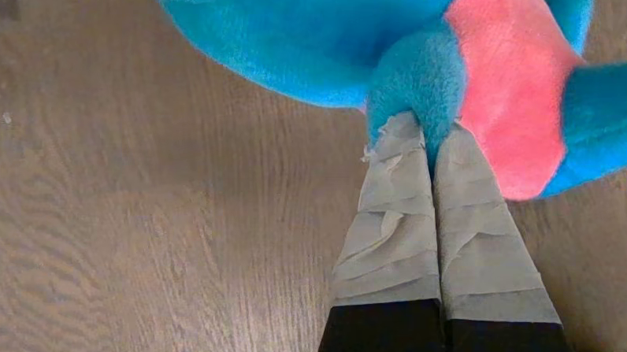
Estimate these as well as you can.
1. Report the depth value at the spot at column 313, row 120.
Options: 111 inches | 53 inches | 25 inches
25 inches
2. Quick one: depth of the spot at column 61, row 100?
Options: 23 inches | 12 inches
23 inches
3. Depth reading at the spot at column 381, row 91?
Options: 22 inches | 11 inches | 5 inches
5 inches
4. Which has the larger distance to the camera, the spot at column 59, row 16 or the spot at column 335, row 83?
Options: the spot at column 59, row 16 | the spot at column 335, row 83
the spot at column 59, row 16
